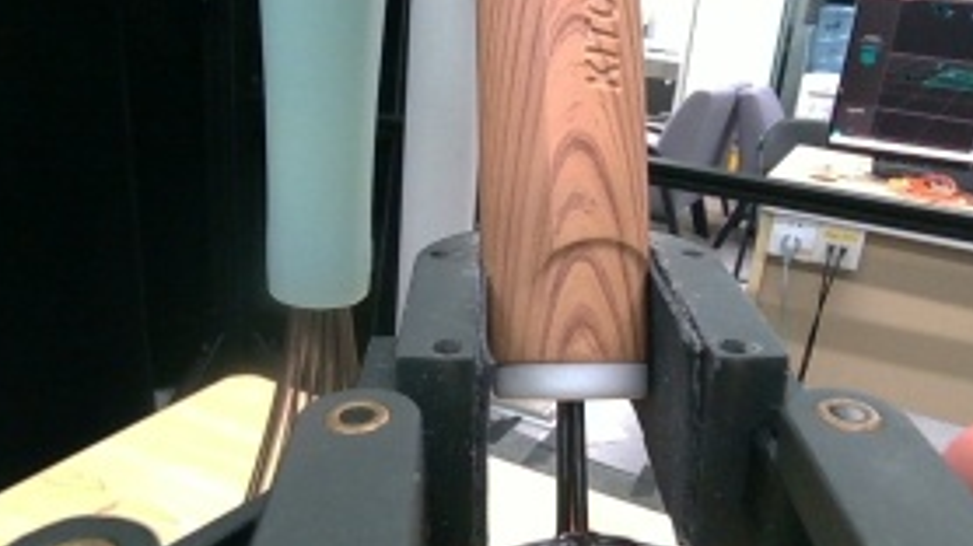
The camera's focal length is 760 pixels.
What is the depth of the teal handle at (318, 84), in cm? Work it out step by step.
True size ≈ 2.1 cm
Edge pixels: (264, 84), (376, 84)
Size in pixels = 376 - 264 = 112 px
Distance = focal length * true size / size in pixels = 760 * 2.1 / 112 = 14.2 cm
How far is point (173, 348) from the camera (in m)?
1.536
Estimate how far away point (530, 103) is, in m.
0.101
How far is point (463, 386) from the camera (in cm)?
7.7
